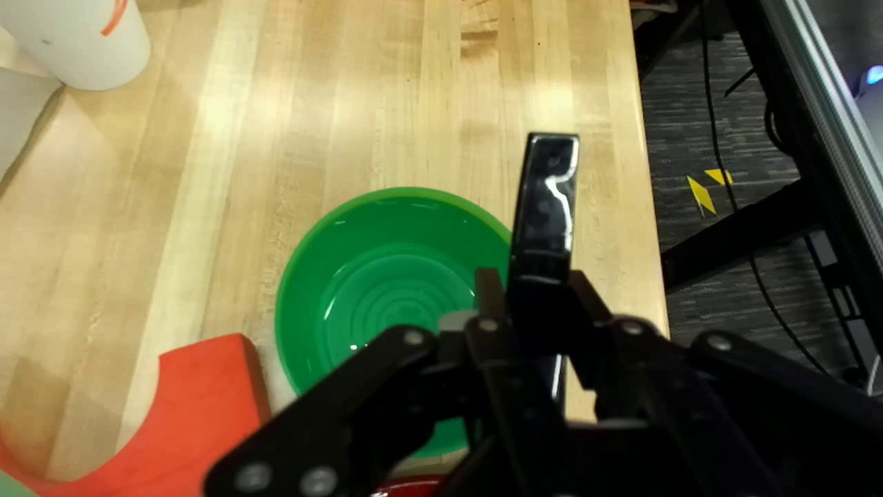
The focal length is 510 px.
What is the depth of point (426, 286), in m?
0.27
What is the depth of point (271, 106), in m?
0.31
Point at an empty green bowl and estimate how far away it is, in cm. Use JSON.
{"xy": [393, 269], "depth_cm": 27.3}
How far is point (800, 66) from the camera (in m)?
0.52
